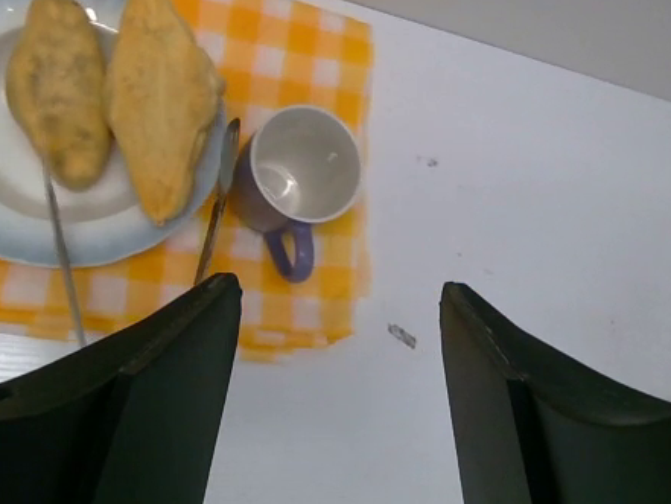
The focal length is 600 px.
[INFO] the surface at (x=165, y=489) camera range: 4.0 inches
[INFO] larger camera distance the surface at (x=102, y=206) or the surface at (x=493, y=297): The surface at (x=493, y=297)
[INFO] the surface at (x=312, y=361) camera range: 19.3 inches
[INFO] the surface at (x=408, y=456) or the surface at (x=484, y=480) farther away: The surface at (x=408, y=456)
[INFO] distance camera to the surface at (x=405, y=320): 20.9 inches
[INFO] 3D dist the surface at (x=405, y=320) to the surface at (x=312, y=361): 3.7 inches
